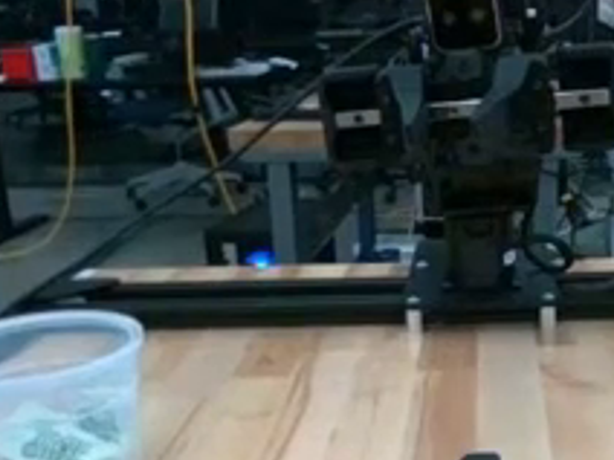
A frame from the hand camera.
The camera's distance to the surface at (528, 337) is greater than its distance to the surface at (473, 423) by 13.3cm.
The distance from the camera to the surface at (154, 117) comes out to 384.4cm.
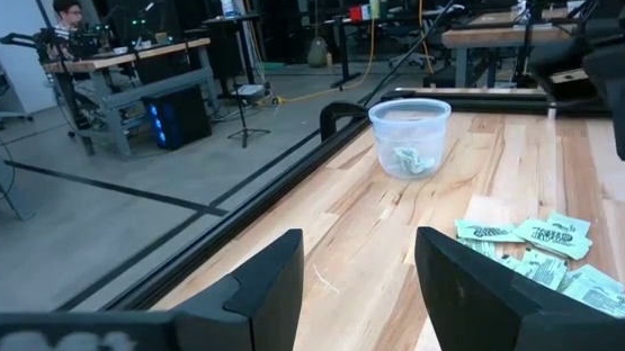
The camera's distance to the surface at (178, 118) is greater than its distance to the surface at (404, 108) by 277.2cm.
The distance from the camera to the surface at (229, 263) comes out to 36.7cm.
